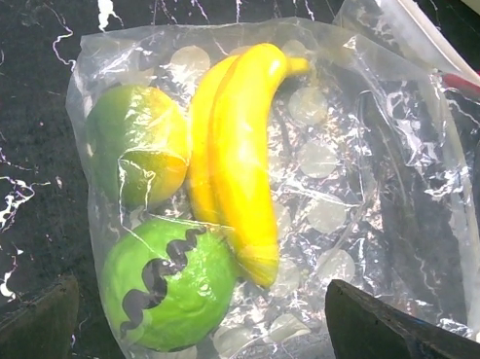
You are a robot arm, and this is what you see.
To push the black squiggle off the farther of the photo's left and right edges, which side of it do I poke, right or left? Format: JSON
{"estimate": "left"}
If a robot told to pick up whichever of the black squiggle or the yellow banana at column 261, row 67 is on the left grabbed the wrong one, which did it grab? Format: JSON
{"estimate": "the yellow banana"}
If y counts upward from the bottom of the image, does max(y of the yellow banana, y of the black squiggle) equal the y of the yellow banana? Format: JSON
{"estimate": "yes"}
